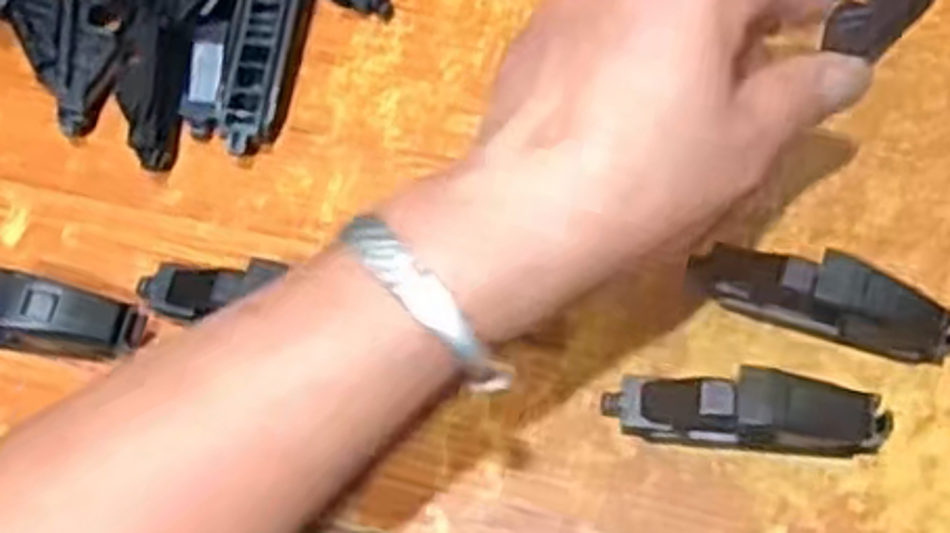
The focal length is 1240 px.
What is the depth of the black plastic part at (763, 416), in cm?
36.4
